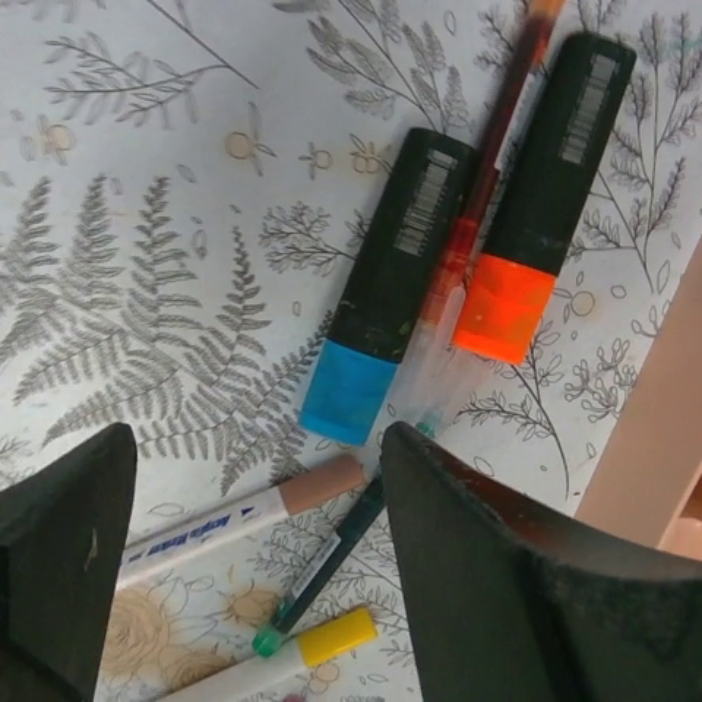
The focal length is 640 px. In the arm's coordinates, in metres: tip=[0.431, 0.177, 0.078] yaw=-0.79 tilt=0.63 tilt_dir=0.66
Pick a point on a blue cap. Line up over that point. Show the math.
Blue cap: at (347, 394)
Spot straight below the gripper: (240, 356)
Error right in the image ≈ 0.036 m
Error up in the image ≈ -0.010 m
Image right, in the arm's axes = (cos(yaw), sin(yaw)) = (cos(-0.79), sin(-0.79)) = (0.704, -0.710)
Image up, in the arm's axes = (-sin(yaw), cos(yaw)) = (0.710, 0.704)
Move = error right × image right + error up × image up = 0.036 × (0.704, -0.710) + (-0.010) × (0.710, 0.704) = (0.018, -0.033) m
New position = tip + move = (0.431, 0.177) + (0.018, -0.033) = (0.449, 0.144) m
Distance to move = √(0.018² + (-0.033)²) = 0.038 m
Lined up before the move (within 0.02 m)? 0.038 ≥ 0.02, so no
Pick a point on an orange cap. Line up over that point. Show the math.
Orange cap: at (512, 310)
Spot straight below the gripper: (240, 356)
Error right in the image ≈ 0.090 m
Error up in the image ≈ 0.017 m
Image right, in the arm's axes = (cos(yaw), sin(yaw)) = (cos(-0.79), sin(-0.79)) = (0.704, -0.710)
Image up, in the arm's axes = (-sin(yaw), cos(yaw)) = (0.710, 0.704)
Move = error right × image right + error up × image up = 0.090 × (0.704, -0.710) + 0.017 × (0.710, 0.704) = (0.075, -0.052) m
New position = tip + move = (0.431, 0.177) + (0.075, -0.052) = (0.506, 0.125) m
Distance to move = √(0.075² + (-0.052)²) = 0.091 m
Lined up before the move (within 0.02 m)? 0.091 ≥ 0.02, so no
